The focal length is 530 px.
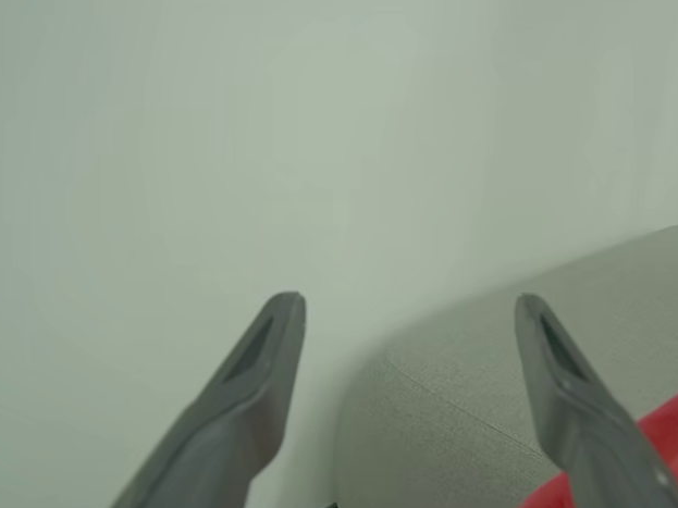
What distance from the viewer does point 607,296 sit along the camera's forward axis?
0.693m

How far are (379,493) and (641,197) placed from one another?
0.884m

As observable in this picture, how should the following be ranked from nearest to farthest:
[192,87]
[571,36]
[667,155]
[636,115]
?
[192,87] < [571,36] < [636,115] < [667,155]

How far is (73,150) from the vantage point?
40.8 cm

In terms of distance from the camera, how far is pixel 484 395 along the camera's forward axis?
1.644ft

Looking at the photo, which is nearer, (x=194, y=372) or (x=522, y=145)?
(x=194, y=372)

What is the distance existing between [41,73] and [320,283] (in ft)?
1.041

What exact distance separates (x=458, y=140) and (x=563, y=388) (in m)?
0.607

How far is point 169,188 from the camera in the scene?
1.506 feet

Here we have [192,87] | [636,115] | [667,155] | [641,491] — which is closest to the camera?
[641,491]

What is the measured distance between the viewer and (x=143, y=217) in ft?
1.485

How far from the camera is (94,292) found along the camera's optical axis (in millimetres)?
446

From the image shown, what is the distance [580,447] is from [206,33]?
440mm

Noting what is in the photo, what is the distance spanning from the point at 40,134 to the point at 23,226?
67 mm

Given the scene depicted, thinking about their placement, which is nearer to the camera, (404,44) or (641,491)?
(641,491)

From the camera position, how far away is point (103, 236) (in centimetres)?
43.8

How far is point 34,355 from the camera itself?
1.413 feet

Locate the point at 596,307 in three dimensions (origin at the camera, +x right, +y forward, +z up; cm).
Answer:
(34.0, 65.3, -7.0)

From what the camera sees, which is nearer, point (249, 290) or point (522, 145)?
point (249, 290)

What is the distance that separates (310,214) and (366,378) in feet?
0.649

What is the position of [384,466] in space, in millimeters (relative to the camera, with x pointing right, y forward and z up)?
(49, 546, -229)

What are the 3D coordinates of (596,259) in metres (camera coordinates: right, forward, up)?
(0.455, 0.880, -0.009)

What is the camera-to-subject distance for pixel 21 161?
15.34 inches
